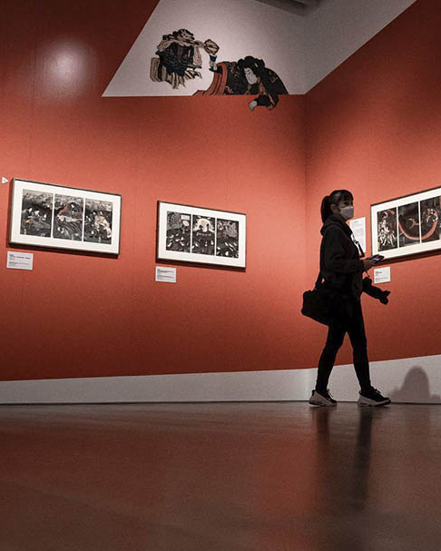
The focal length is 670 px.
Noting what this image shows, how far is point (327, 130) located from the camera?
8.38 metres

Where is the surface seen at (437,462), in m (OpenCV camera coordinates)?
(0.43, 0.37, 1.34)

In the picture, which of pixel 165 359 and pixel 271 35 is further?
pixel 271 35

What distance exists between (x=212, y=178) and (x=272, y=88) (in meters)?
1.56

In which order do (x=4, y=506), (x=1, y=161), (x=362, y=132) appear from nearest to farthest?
1. (x=4, y=506)
2. (x=1, y=161)
3. (x=362, y=132)

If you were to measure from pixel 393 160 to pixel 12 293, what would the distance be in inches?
170

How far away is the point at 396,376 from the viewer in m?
7.03

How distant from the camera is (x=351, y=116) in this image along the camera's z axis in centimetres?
806

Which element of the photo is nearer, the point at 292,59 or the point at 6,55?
the point at 6,55

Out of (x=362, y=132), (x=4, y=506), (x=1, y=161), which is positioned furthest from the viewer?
(x=362, y=132)

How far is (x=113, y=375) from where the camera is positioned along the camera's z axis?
6.76m

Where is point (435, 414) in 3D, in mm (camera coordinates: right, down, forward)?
(1273, 826, 4032)

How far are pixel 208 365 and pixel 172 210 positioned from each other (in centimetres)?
177

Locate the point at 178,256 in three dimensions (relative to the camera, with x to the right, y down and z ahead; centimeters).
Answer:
(-47, -21, 740)

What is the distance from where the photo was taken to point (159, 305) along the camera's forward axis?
7.20 meters

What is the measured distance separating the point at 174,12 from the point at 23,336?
4177 millimetres

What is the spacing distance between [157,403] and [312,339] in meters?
2.39

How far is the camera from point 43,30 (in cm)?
696

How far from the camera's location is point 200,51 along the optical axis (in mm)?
8010

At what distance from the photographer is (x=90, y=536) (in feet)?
1.99

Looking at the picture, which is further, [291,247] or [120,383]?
[291,247]

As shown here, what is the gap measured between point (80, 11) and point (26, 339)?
3589 millimetres

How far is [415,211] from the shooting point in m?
7.15
